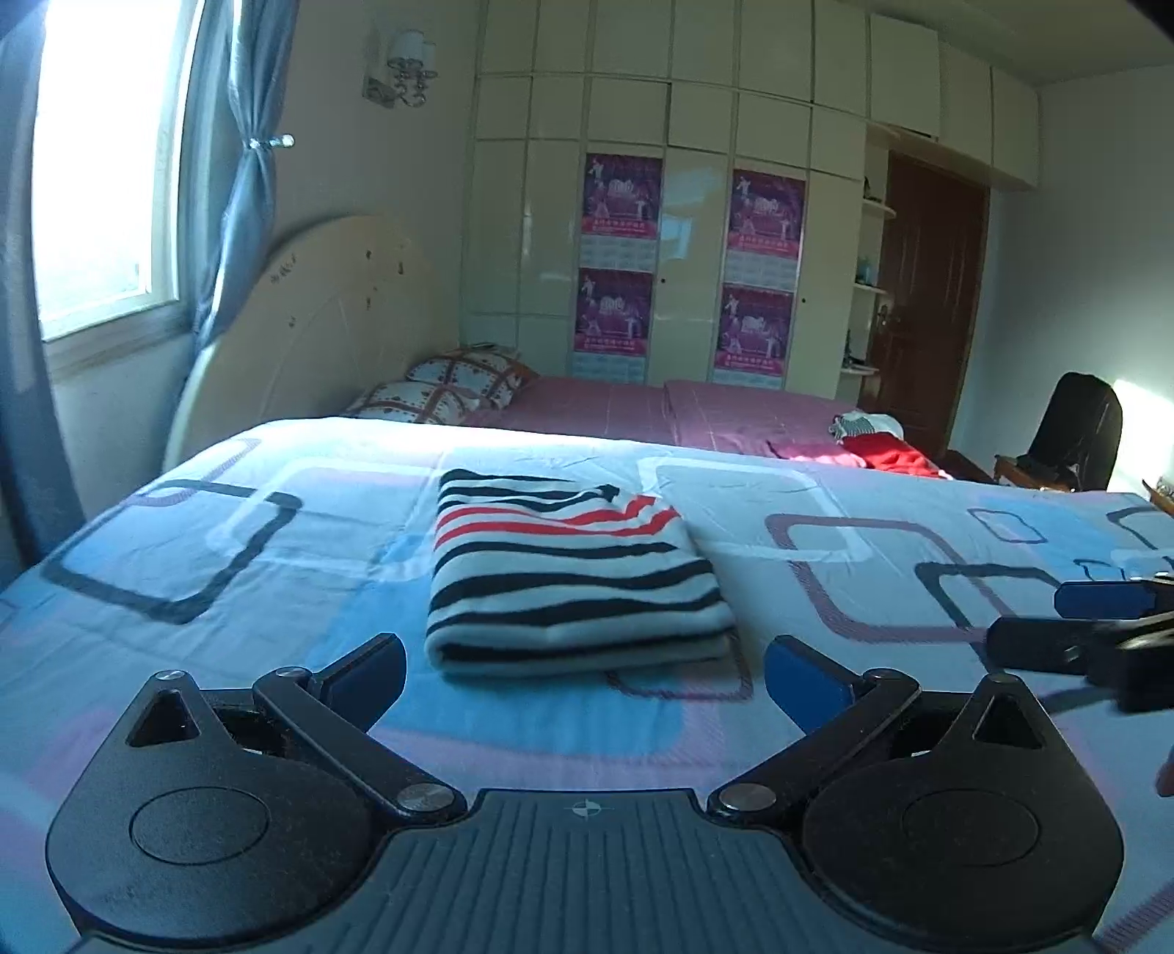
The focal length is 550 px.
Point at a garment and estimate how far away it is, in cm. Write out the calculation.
Location: (548, 574)
Endpoints: (434, 570), (720, 594)
Size in pixels = √((720 − 434)² + (594 − 570)²) = 287 px
True size ≈ 21.1 cm
Depth = focal length × true size / size in pixels = 550 × 21.1 / 287 = 40.4 cm
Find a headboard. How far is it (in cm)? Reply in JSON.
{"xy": [340, 312], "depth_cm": 147.4}
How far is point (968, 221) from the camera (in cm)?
266.6
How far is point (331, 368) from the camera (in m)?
1.48
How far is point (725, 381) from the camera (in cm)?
294.8
